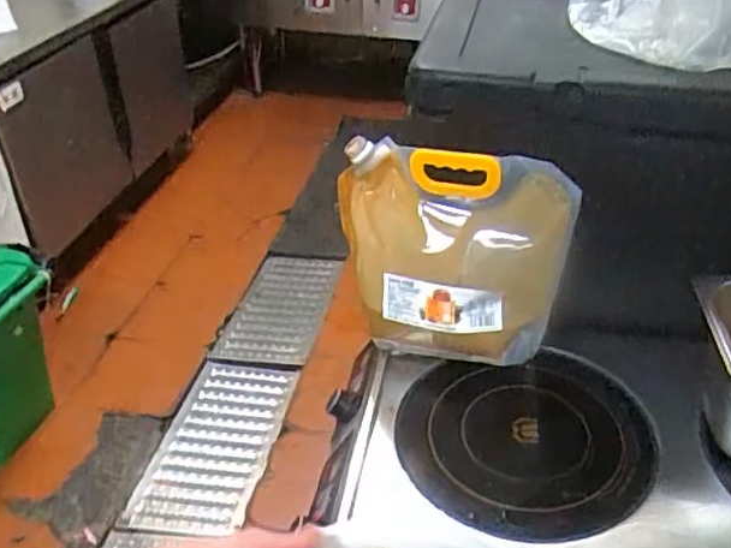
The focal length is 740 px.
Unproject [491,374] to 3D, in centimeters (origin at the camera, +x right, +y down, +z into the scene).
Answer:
(15.4, 12.2, 89.5)

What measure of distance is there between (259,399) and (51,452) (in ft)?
1.80

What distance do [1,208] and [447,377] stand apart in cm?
179.8

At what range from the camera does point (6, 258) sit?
1.95 metres

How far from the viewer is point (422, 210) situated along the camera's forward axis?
865 millimetres

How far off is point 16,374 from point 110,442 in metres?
0.34

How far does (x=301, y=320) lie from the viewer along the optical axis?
8.513 feet

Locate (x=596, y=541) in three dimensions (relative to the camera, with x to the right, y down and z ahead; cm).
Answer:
(35.2, 40.6, 110.7)

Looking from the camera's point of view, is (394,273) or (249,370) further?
(249,370)

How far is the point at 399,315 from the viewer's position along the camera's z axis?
89.3 centimetres

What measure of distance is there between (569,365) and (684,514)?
383mm

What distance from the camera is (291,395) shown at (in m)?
2.28

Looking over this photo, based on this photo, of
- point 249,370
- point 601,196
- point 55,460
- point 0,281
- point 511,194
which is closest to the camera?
point 511,194

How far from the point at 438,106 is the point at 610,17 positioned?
1.061 feet

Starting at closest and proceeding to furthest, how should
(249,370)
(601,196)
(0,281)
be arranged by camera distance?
(601,196) → (0,281) → (249,370)

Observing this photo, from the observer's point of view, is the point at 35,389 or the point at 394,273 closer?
the point at 394,273

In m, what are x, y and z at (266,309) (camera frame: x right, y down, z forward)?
(-0.345, 0.124, 2.700)

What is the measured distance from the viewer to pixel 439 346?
2.987ft

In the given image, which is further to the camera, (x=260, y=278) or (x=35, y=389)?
(x=260, y=278)

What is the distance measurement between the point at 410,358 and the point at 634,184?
0.35m

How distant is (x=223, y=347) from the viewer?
2.47 meters

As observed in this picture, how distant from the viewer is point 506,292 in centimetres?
87.6

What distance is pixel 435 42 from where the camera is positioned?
1017 mm
